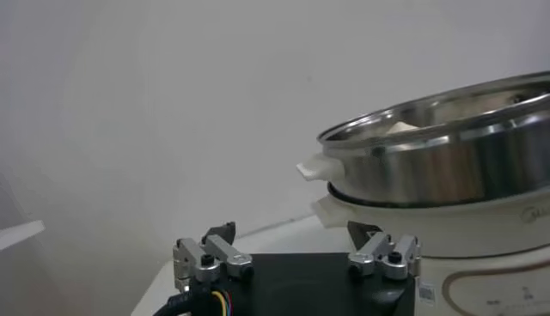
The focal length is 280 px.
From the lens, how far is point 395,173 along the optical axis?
26.7 centimetres

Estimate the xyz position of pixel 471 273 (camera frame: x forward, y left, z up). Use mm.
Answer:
(261, -181, -105)

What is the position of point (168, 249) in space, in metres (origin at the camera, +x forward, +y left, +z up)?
(0.711, 0.275, -0.224)

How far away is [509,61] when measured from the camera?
0.679 m

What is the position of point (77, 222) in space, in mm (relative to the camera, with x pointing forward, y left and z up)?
(683, 488, -151)

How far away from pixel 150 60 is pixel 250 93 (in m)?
0.234

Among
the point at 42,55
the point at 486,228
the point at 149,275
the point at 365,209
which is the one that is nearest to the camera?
the point at 486,228

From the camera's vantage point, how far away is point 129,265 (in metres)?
0.711

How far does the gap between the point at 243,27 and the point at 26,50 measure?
0.474m

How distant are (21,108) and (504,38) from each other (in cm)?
113.3

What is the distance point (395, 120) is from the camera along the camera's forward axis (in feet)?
1.616

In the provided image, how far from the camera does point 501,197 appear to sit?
0.765 ft

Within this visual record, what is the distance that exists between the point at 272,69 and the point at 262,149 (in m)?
0.188

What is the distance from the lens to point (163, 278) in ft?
1.984

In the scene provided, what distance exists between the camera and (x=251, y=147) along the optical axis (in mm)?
681

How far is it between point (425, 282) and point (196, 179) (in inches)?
21.14

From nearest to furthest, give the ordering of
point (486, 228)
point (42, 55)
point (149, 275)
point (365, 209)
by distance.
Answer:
point (486, 228) < point (365, 209) < point (42, 55) < point (149, 275)

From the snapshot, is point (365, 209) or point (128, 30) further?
point (128, 30)

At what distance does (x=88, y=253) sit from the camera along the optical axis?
0.698 m

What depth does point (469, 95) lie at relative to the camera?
43.8 cm

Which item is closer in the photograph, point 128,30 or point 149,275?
point 128,30

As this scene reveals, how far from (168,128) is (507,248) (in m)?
0.636

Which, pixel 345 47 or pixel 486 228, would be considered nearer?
pixel 486 228
